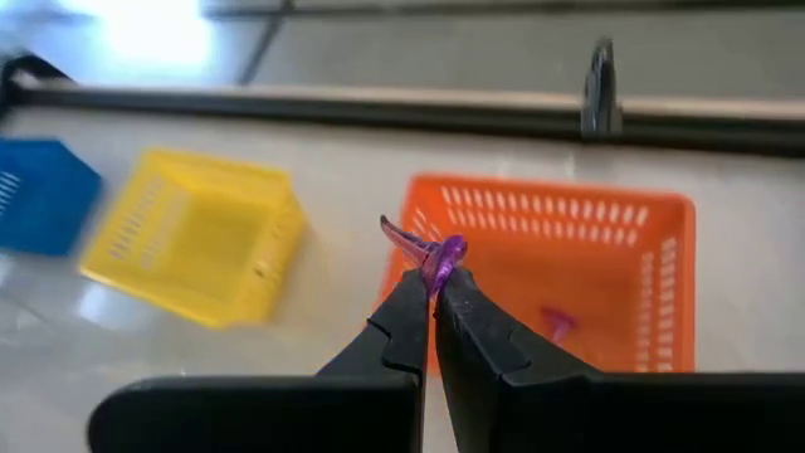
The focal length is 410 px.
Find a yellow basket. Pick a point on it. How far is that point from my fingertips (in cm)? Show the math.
Where the fingertips would meet: pixel (438, 294), depth ≈ 10.9 cm
Yellow basket: pixel (191, 249), depth ≈ 35.3 cm
Ahead = object depth − fingertip depth = 35.3 − 10.9 = 24.4 cm
Right of the fingertips ≈ -19.0 cm
Down from the fingertips ≈ 0.3 cm
Distance = √(ahead² + right² + down²) = √(24.4² + (-19.0)² + 0.3²) = 30.9 cm
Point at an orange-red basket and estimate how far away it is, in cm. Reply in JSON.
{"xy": [580, 253], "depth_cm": 26.2}
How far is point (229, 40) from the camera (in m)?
1.944
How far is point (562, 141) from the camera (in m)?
0.300
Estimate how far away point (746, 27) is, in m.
1.230
